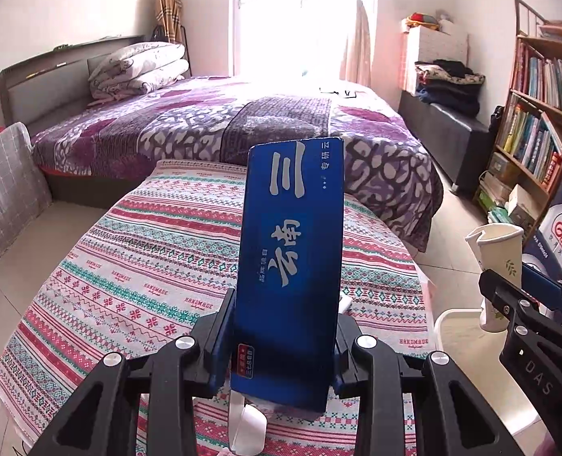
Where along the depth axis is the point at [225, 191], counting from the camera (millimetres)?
491

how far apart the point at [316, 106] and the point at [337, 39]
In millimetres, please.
1896

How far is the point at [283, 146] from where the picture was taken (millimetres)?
98

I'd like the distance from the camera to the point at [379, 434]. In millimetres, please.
40

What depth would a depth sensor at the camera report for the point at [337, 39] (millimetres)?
1901

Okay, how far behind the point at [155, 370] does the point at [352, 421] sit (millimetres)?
134

